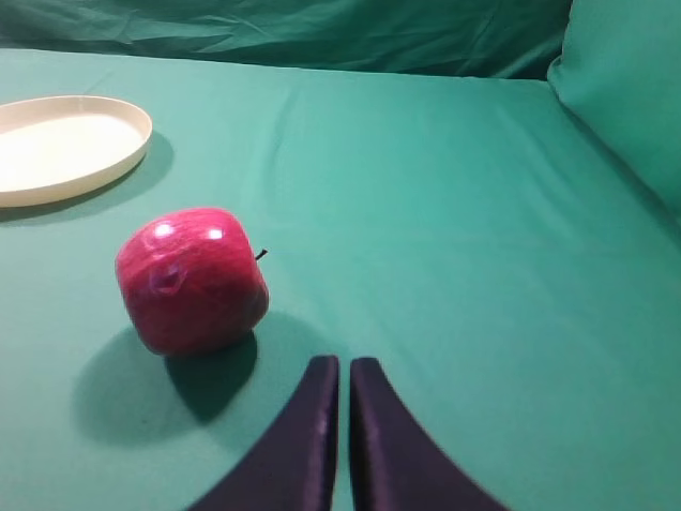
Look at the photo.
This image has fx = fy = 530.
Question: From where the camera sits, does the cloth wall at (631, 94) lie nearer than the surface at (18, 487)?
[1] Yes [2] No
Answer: 2

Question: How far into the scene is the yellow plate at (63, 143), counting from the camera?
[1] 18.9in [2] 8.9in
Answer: 1

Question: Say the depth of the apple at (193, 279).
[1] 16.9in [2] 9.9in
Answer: 2

